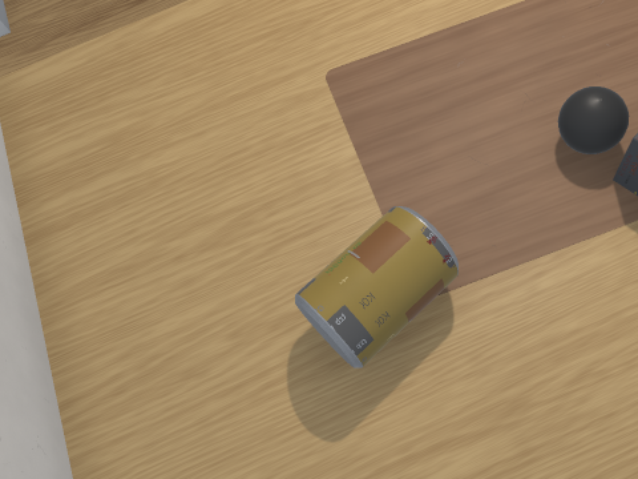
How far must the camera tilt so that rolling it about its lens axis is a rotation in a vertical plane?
About 63 deg
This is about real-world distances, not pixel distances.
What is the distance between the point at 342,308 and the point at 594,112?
About 26 centimetres
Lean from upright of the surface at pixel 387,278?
About 69 deg
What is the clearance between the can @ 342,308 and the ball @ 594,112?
About 15 centimetres
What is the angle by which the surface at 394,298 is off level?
About 43 deg
